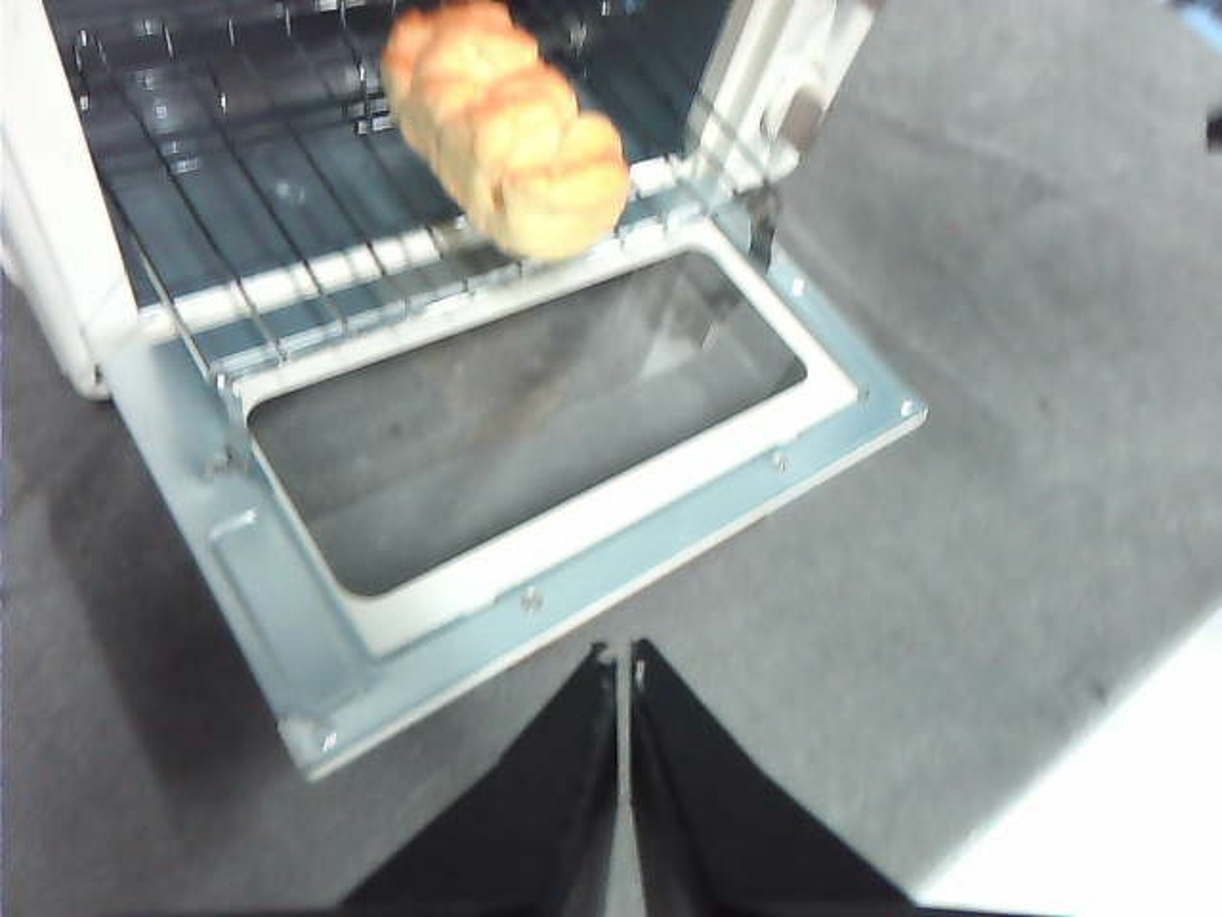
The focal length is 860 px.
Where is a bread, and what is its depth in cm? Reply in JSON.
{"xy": [531, 163], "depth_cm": 30.3}
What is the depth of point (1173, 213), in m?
0.621
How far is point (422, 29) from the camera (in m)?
0.316
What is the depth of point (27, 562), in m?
0.298
